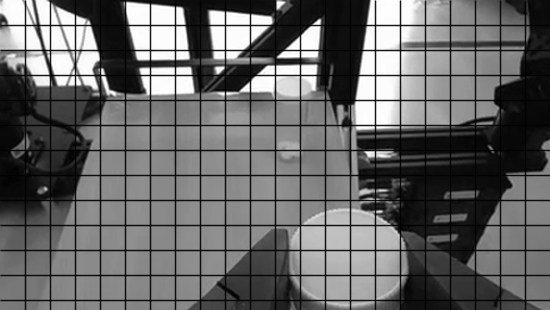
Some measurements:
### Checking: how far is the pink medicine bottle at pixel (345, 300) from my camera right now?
0.090 m

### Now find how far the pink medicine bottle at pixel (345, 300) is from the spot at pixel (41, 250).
0.455 m

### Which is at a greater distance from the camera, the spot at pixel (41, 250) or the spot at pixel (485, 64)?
the spot at pixel (485, 64)

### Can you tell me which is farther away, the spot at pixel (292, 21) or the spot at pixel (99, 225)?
the spot at pixel (292, 21)

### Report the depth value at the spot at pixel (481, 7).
3.034 m

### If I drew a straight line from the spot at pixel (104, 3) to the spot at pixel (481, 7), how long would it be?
2.853 m

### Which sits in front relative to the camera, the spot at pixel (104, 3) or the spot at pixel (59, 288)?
the spot at pixel (59, 288)

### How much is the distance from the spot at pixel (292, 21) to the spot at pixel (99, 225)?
0.235 m

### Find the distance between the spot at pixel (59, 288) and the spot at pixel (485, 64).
2.585 m

